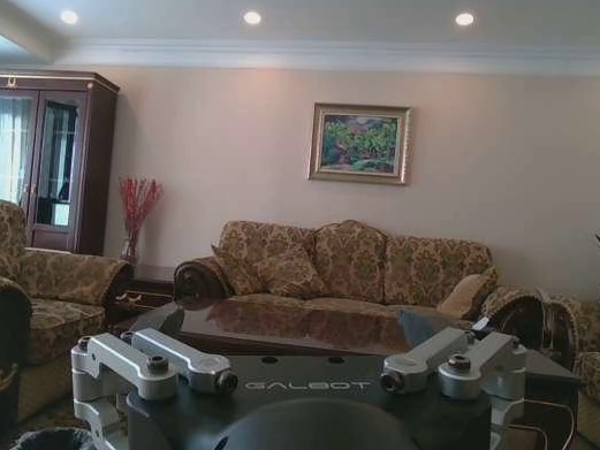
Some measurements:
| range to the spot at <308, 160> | 3.81 m |
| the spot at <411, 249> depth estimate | 3.42 m |
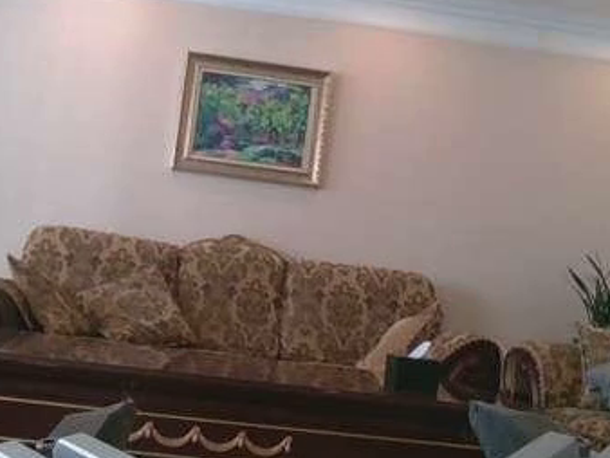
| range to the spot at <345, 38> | 3.98 m |
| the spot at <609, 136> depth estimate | 4.11 m |
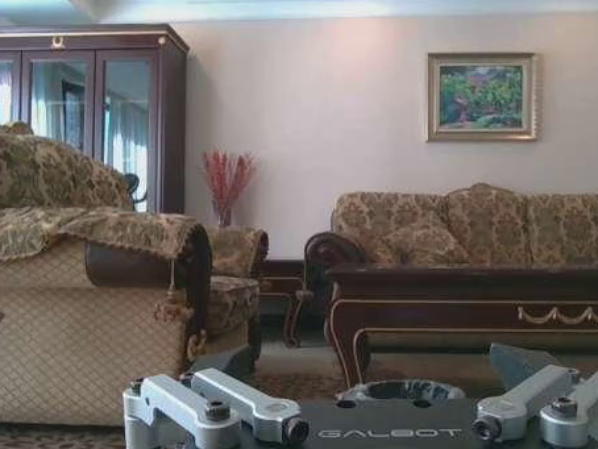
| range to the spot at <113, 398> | 1.51 m |
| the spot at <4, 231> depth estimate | 1.49 m |
